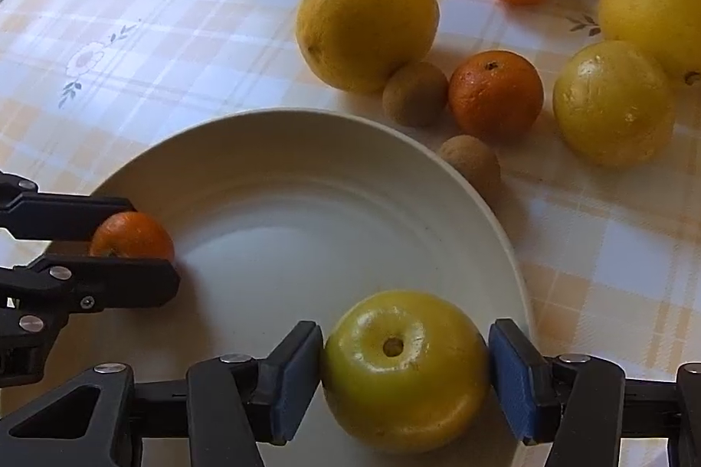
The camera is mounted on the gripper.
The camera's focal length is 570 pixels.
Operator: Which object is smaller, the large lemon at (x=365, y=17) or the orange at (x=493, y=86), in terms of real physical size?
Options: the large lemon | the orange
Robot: the orange
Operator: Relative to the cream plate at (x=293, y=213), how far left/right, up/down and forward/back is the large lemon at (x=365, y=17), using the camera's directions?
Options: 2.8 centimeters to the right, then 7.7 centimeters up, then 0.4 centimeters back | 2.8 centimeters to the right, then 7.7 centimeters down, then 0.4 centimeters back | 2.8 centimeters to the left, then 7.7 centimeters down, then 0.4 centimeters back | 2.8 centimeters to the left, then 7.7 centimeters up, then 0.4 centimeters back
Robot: 2.8 centimeters to the right, then 7.7 centimeters up, then 0.4 centimeters back
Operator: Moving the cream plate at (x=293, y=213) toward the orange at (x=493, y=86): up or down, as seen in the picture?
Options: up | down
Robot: up
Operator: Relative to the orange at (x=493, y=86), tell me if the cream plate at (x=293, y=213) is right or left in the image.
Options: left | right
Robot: left
